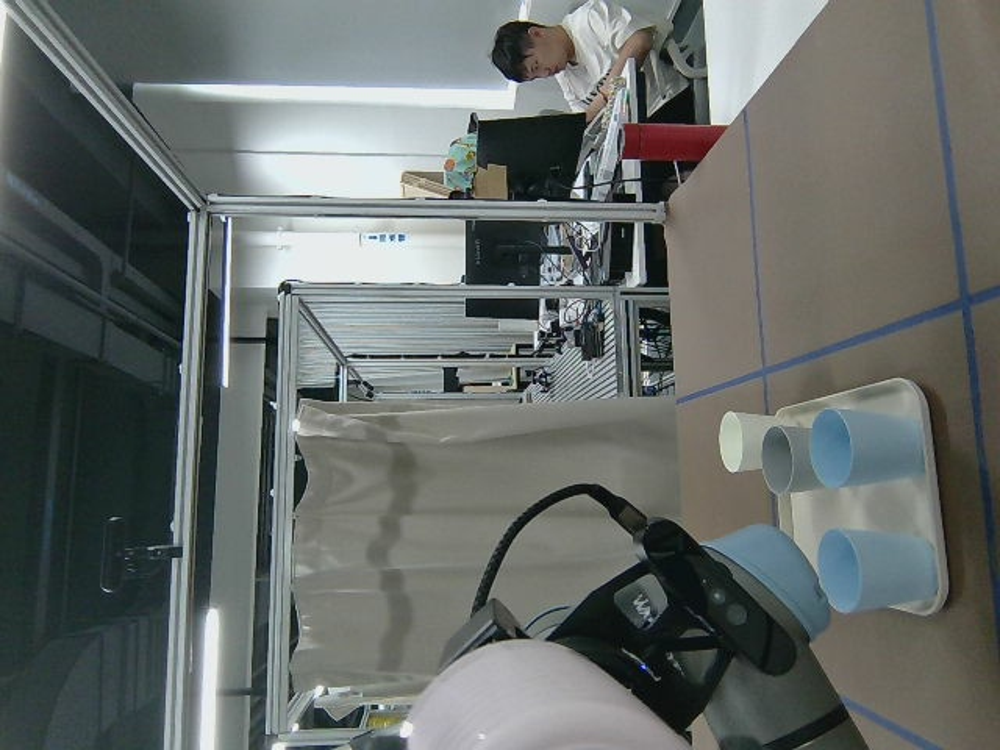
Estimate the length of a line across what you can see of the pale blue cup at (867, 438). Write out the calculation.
Actual span ≈ 6.5 cm
Edge pixels: (867, 411), (867, 483)
Span in pixels = 483 - 411 = 72 px
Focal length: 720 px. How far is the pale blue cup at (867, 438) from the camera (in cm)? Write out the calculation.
Depth = focal length * actual span / span in pixels = 720 * 6.5 / 72 = 65.0 cm
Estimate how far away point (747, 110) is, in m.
1.068
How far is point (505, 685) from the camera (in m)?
0.257
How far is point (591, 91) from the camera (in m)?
2.600
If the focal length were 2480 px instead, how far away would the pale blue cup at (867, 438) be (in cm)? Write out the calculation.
Depth = focal length * actual span / span in pixels = 2480 * 6.5 / 72 = 223.9 cm
